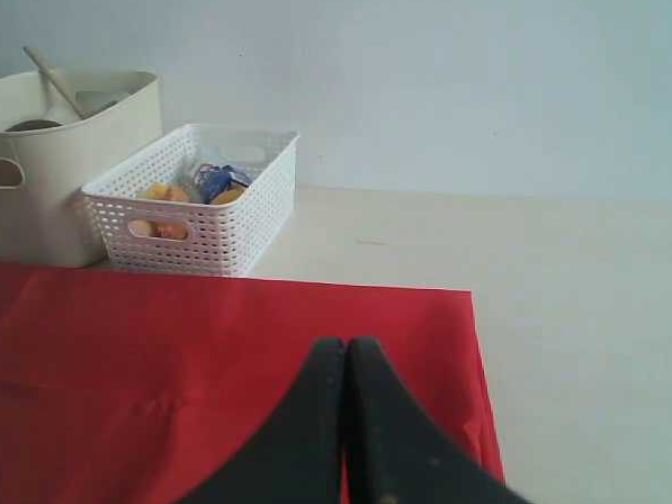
<question>Which is further into the scene, point (61,459) or point (421,455)?</question>
<answer>point (61,459)</answer>
<question>Which is further into the scene, point (82,488) or point (79,351)?</question>
<answer>point (79,351)</answer>
<question>Which is further into the scene, point (99,422) or point (472,44)?</question>
<answer>point (472,44)</answer>
<question>How much distance separates the camera from point (18,81) (m)? Just the number.</question>
<answer>0.657</answer>
<question>Distance between point (82,488) and point (99,422) please
Measure in m. Just the number.</question>
<answer>0.049</answer>
<question>What's the length of the vector from point (472,44) to point (18,81) (m)? Just the number.</question>
<answer>0.527</answer>
<question>So how far is point (79,351) from point (61,459) (m)? Just the number.</question>
<answer>0.098</answer>
